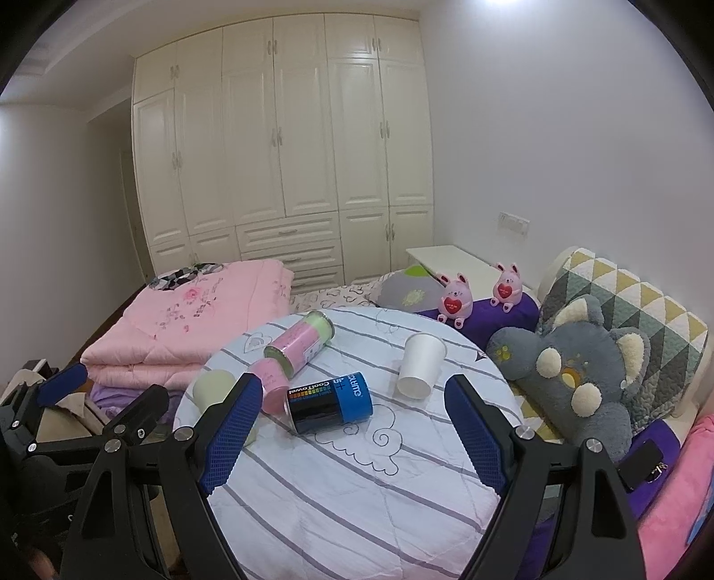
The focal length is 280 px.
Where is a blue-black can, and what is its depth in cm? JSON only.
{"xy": [330, 401], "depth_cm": 33.6}
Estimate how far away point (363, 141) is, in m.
1.79
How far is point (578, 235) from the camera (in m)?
0.83
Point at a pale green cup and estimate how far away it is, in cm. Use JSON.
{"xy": [213, 387], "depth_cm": 34.2}
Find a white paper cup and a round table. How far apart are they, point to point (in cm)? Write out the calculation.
White paper cup: at (421, 365), depth ≈ 38.5 cm
Round table: at (357, 490), depth ≈ 26.7 cm
Offset in the image plane ≈ 15.8 cm
Depth offset = 38.5 - 26.7 = 11.8 cm
Distance = sqrt(offset in the image plane^2 + depth offset^2) = sqrt(15.8^2 + 11.8^2) = 19.7 cm
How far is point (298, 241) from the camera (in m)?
2.03
